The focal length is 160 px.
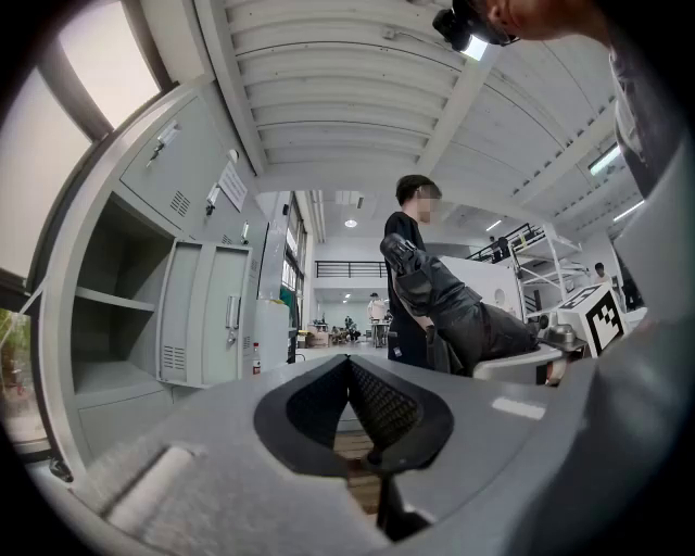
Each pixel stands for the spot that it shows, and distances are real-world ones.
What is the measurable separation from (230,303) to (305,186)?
1750mm

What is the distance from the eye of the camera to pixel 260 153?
1373 millimetres

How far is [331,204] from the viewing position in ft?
16.787

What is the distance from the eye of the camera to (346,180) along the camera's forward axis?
1.711 meters

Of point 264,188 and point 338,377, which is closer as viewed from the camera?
point 338,377

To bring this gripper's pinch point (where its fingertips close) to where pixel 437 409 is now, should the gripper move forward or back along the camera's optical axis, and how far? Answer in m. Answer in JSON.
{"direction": "back", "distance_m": 0.064}

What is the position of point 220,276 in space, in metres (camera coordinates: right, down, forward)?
(-0.373, 0.000, 0.414)

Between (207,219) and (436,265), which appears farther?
(207,219)

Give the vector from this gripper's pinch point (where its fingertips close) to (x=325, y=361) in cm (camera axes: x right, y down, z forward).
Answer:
(-2.2, 0.0, -1.4)

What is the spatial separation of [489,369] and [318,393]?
160 mm

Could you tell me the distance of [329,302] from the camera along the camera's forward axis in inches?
227.70

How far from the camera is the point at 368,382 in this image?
8.2 centimetres

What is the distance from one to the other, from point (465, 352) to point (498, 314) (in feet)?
0.187

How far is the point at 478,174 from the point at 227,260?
274.2cm

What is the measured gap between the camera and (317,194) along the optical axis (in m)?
4.723

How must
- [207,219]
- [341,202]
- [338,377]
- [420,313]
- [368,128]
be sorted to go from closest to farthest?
[338,377] → [420,313] → [207,219] → [368,128] → [341,202]

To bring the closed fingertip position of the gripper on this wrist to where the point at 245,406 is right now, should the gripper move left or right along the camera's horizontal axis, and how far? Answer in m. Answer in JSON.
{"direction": "left", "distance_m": 0.047}

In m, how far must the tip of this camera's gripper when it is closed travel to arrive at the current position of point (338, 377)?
0.024

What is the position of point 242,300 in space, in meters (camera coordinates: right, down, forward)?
(-0.297, 0.068, 0.417)

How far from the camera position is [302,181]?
66.36 inches

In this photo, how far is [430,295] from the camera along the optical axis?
6.91 inches

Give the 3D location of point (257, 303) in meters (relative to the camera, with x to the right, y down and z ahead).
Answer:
(-0.586, 0.177, 0.990)

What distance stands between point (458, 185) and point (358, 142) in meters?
1.408

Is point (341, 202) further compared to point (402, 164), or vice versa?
point (341, 202)

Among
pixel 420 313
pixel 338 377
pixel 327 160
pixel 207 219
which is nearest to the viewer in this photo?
pixel 338 377

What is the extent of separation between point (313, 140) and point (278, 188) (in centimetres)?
67.5

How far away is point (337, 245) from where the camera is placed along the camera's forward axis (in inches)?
244.83
